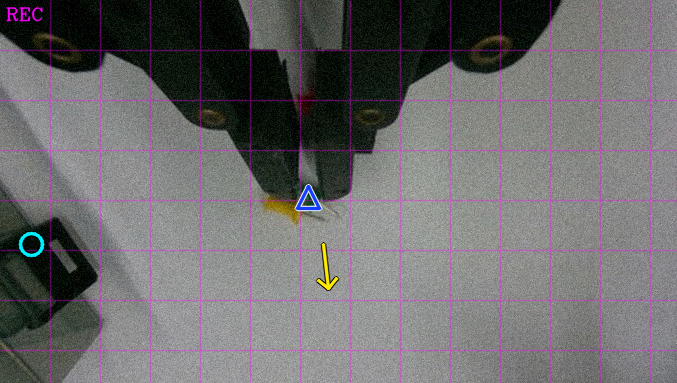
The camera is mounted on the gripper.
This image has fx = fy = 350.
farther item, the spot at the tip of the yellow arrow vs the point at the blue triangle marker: The spot at the tip of the yellow arrow
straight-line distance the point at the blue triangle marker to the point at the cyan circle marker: 0.090 meters
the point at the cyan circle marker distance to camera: 0.110 meters
